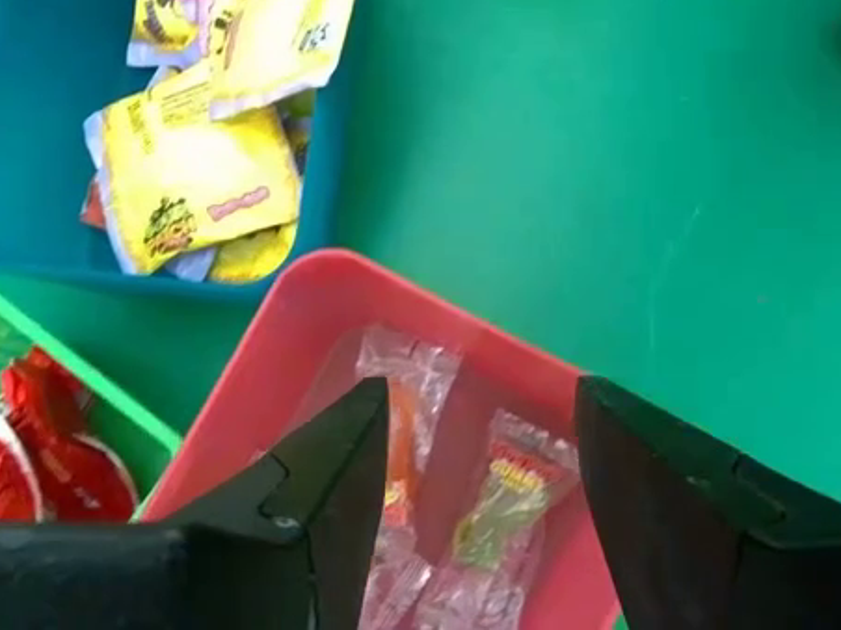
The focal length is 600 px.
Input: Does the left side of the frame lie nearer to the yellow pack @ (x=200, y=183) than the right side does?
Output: Yes
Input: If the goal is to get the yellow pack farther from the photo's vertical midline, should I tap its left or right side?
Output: Right
